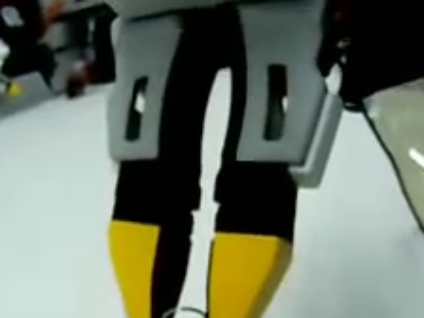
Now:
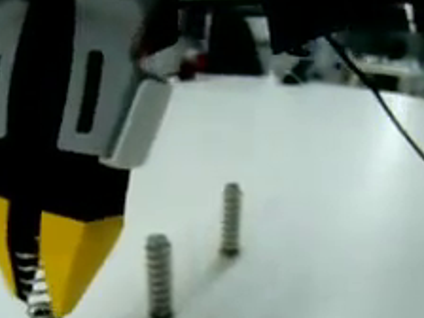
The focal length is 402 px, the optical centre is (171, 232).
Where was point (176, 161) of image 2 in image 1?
[71, 199]
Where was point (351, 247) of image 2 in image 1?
hidden
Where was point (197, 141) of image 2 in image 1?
[91, 167]
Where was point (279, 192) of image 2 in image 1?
hidden
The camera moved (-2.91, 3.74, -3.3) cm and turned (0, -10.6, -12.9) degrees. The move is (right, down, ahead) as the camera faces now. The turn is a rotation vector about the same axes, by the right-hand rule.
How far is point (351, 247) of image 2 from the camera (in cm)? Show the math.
Same point in image 1: hidden, so can't triangulate
Estimated depth ≈ 32.4 cm
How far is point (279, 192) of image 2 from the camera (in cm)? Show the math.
Same point in image 1: hidden, so can't triangulate
Estimated depth ≈ 43.8 cm
